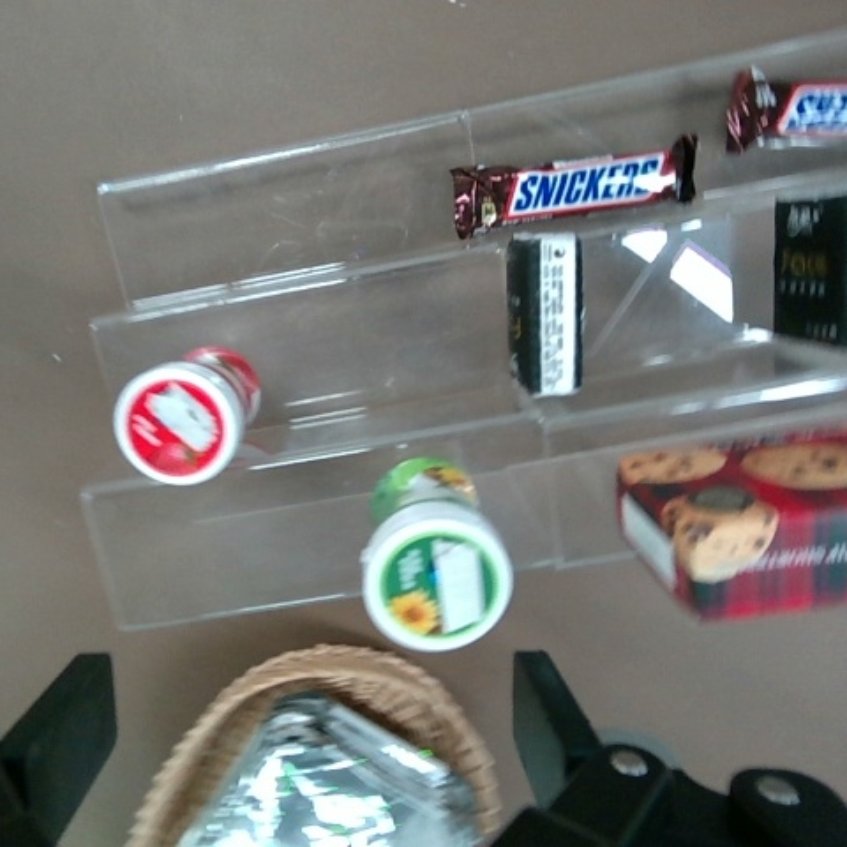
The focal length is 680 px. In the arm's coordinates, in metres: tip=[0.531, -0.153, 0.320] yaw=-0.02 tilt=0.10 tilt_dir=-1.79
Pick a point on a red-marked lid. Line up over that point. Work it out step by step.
Red-marked lid: pixel (187, 422)
Spot straight below the gripper: (356, 396)
Offset right in the picture: about -0.069 m
Offset up in the picture: about 0.022 m (measured in the arm's xy plane; from this camera angle, the point appears below the landing spot)
Picture right, in the arm's axes = (cos(yaw), sin(yaw)) = (cos(-0.02), sin(-0.02)) = (1.000, -0.020)
Picture up, in the arm's axes = (-sin(yaw), cos(yaw)) = (0.020, 1.000)
Move = offset right * picture right + offset up * picture up = -0.069 * (1.000, -0.020) + 0.022 * (0.020, 1.000) = (-0.069, 0.023) m
Goal = tip + move = (0.531, -0.153) + (-0.069, 0.023) = (0.462, -0.130) m
Distance to move = sqrt((-0.069)^2 + 0.023^2) = 0.073 m
Lined up before moving (within 0.02 m)? 0.073 >= 0.02, so no
